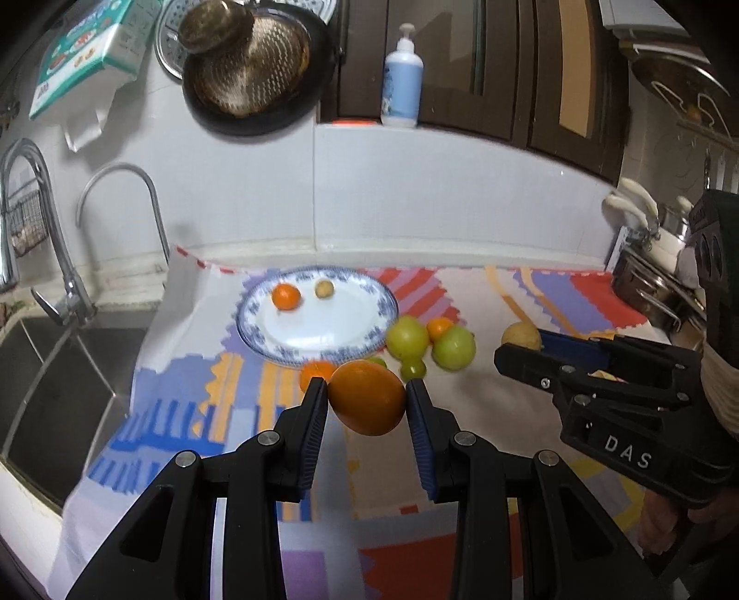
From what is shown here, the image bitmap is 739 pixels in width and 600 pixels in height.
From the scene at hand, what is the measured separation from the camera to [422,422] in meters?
0.083

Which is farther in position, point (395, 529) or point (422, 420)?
point (395, 529)

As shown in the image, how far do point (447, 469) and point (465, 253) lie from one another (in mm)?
470

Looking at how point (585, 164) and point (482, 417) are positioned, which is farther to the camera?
point (585, 164)

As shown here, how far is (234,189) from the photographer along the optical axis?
14.94 inches

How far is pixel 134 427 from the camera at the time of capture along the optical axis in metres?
0.221

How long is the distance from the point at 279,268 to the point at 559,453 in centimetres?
47.3

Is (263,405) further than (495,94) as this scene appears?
No

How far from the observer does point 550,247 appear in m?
0.507

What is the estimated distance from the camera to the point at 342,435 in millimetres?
241

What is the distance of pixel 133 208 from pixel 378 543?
589 mm

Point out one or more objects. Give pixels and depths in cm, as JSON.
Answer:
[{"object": "oval citrus fruit", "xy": [367, 398], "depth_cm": 10.5}, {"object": "patterned plastic tablecloth", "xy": [483, 408], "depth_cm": 26.8}, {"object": "small orange mandarin", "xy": [287, 297], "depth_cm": 36.4}, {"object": "small tan round fruit", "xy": [324, 290], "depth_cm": 40.1}]

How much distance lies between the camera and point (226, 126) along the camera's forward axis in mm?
299

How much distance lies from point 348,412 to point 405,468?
148mm

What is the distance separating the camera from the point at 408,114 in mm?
350

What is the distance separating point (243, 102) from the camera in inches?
10.64

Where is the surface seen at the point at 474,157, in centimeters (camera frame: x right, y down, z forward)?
(17.7, -25.5, 38.8)

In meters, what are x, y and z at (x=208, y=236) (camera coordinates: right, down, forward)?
(-0.269, -0.132, 0.417)
